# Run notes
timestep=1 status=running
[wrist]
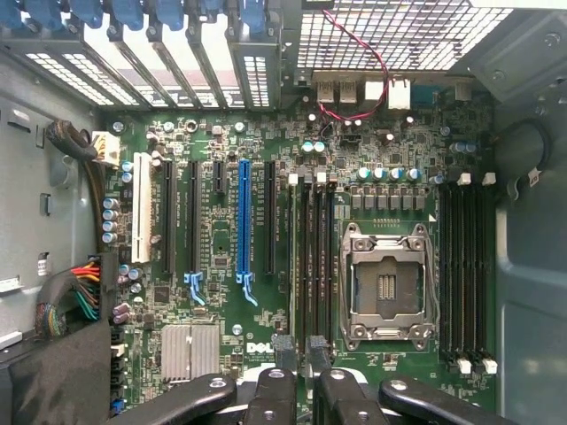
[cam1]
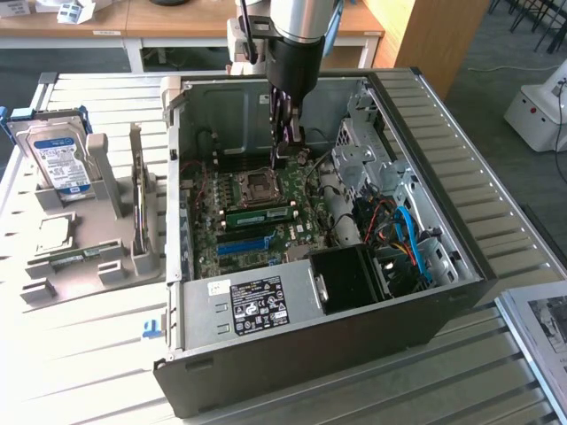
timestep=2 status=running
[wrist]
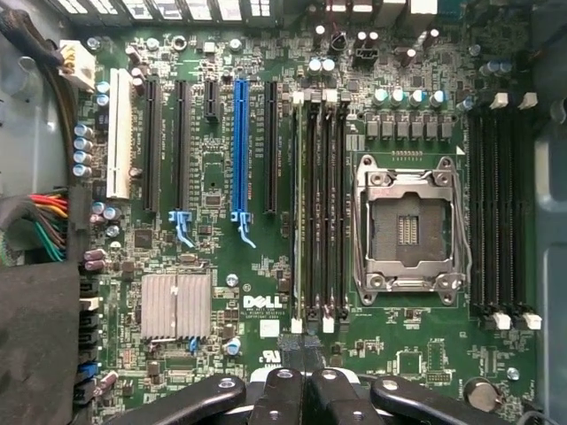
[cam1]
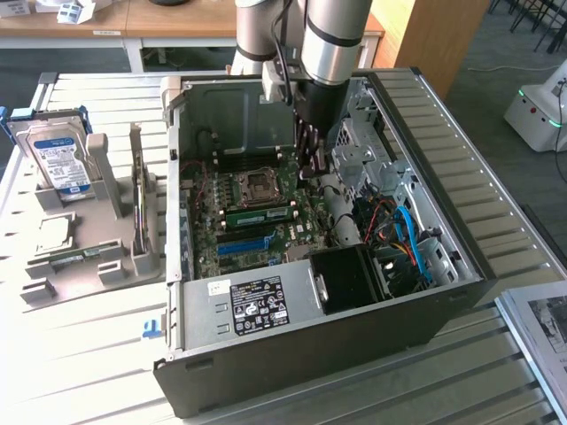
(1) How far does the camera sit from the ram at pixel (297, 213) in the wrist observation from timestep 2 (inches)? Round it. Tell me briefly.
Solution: Somewhere near 9 inches.
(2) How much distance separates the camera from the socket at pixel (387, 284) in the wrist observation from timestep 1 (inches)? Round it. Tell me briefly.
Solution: About 11 inches.
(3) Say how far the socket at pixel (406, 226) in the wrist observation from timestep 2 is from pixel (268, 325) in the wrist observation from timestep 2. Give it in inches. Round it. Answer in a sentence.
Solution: That's roughly 5 inches.
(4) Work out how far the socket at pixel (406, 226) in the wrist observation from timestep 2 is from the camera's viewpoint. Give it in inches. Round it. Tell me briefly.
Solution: 9 inches.
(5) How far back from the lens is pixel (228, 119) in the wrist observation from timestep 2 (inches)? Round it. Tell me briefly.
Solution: Roughly 10 inches.
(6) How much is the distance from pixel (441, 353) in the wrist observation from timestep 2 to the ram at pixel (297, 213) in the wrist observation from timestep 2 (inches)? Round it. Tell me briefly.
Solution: About 6 inches, straight-line.
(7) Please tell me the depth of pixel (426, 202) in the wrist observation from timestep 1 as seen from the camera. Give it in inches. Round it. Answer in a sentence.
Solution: I'd say 11 inches.
